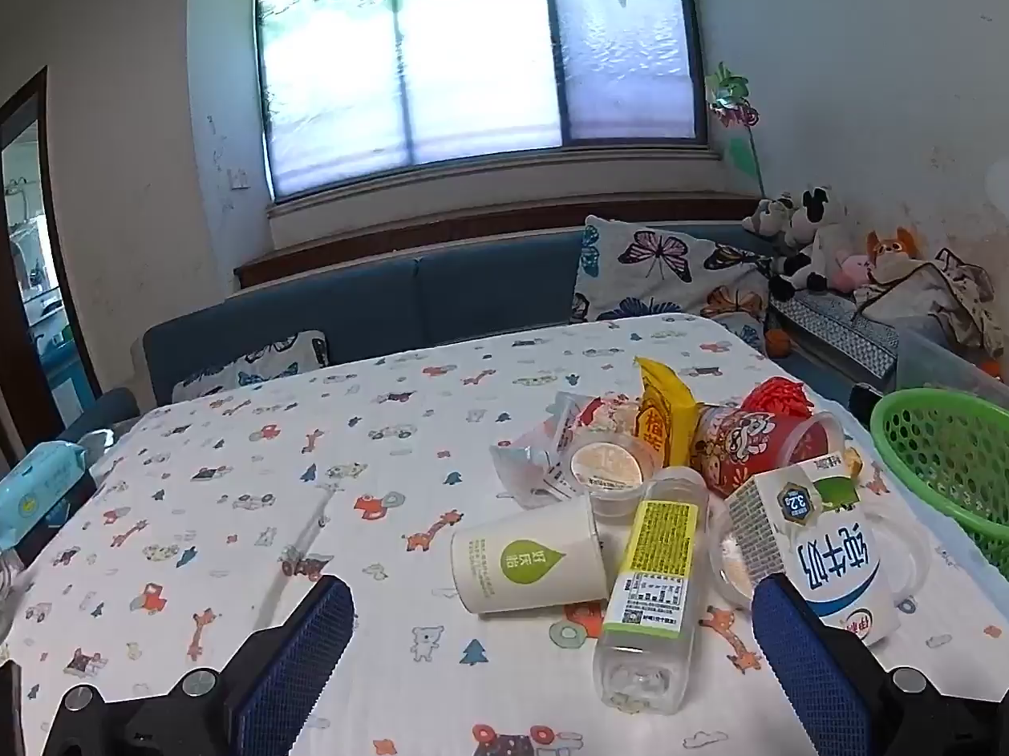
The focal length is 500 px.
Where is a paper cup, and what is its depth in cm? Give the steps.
Position in the image: (533, 559)
Opposite edges: (516, 513), (536, 608)
Size in the image = √((536 - 516)² + (608 - 513)²) = 97 px
Physical size ≈ 5.4 cm
Distance from the camera = focal length · physical size / size in the image = 500 · 5.4 / 97 = 27.8 cm
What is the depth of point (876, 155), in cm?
101.3
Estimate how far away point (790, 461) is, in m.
0.276
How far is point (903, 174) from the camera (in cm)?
93.5
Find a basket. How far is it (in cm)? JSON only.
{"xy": [957, 450], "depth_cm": 45.9}
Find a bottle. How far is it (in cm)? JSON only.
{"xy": [654, 609], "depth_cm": 21.6}
